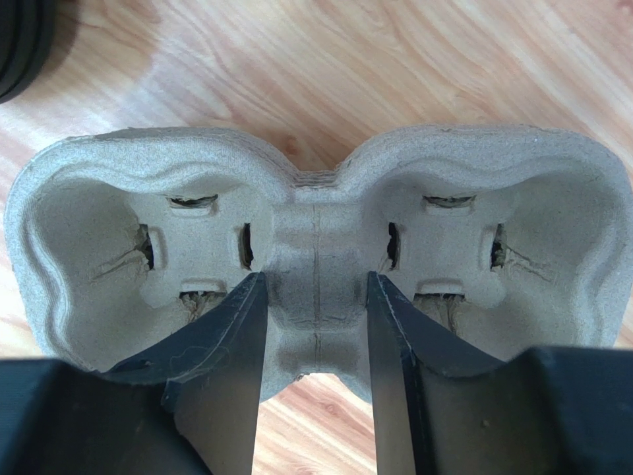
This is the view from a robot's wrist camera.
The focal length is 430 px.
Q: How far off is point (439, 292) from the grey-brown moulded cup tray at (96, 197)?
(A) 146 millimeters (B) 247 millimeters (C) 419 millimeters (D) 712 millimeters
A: (A)
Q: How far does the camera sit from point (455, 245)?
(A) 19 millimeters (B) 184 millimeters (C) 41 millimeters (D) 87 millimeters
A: (B)
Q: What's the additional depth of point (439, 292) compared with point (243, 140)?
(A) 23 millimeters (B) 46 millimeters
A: (B)
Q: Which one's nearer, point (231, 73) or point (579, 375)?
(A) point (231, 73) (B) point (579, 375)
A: (B)
